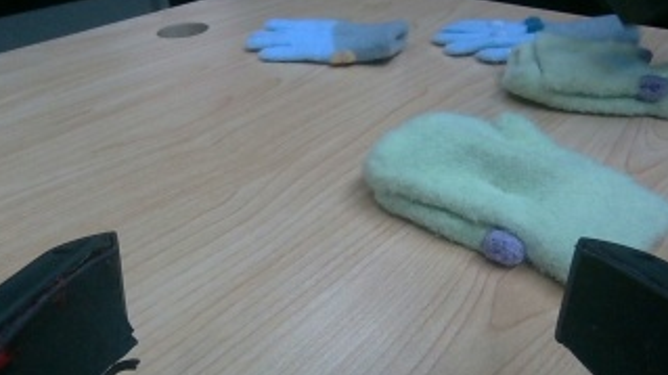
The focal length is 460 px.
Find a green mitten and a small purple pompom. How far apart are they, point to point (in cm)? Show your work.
Green mitten: at (474, 177), depth ~ 18.6 cm
Small purple pompom: at (501, 244), depth ~ 17.0 cm
Gap across the image ~ 2.8 cm
Depth gap = 18.6 - 17.0 = 1.6 cm
Distance = sqrt(gap across the image**2 + depth gap**2) = sqrt(2.8**2 + 1.6**2) = 3.2 cm
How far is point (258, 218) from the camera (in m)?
0.206
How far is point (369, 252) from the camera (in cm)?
18.5
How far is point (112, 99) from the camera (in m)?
0.319
